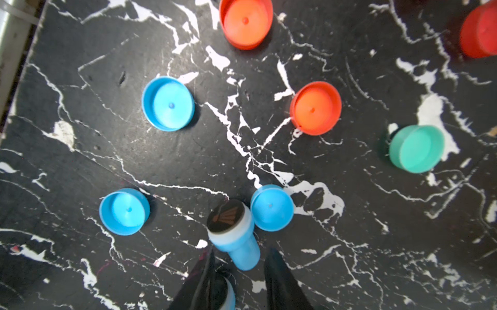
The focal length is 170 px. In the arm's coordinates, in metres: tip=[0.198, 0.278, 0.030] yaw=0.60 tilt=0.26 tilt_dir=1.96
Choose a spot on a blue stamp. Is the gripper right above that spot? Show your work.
Blue stamp: at (236, 241)
Spot straight below the gripper: (242, 255)
Error right in the picture ≈ -0.003 m
Error up in the picture ≈ 0.013 m
Picture right, in the arm's axes = (cos(yaw), sin(yaw)) = (cos(0.60), sin(0.60)) = (0.825, 0.565)
Picture up, in the arm's axes = (-sin(yaw), cos(yaw)) = (-0.565, 0.825)
Move = error right × picture right + error up × picture up = -0.003 × (0.825, 0.565) + 0.013 × (-0.565, 0.825) = (-0.010, 0.009) m
New position = tip + move = (0.198, 0.278) + (-0.010, 0.009) = (0.188, 0.287) m
Distance to move = √((-0.010)² + 0.009²) = 0.013 m
Lined up (within 0.02 m)? 0.013 < 0.02, so yes
